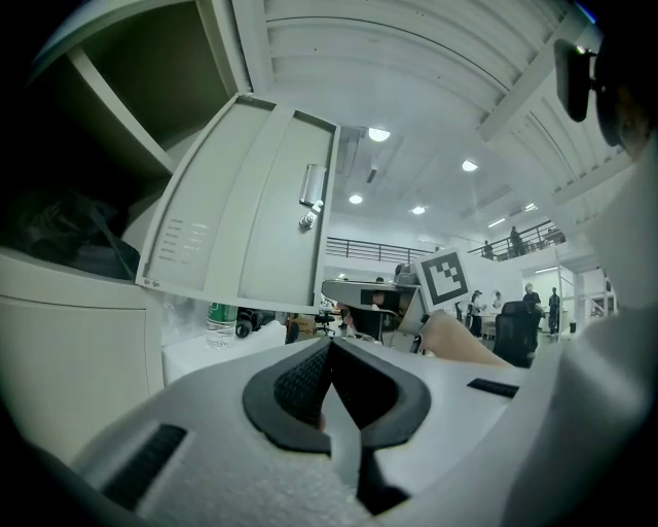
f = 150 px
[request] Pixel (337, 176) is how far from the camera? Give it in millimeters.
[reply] 4514 mm
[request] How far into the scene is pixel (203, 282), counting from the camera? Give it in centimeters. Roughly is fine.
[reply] 17 cm
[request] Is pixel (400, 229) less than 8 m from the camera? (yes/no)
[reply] yes
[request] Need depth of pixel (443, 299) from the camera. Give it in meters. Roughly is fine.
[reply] 0.15 m
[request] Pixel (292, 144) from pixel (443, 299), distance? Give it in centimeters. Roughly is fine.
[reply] 36 cm
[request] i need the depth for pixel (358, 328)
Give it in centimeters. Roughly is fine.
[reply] 24 cm
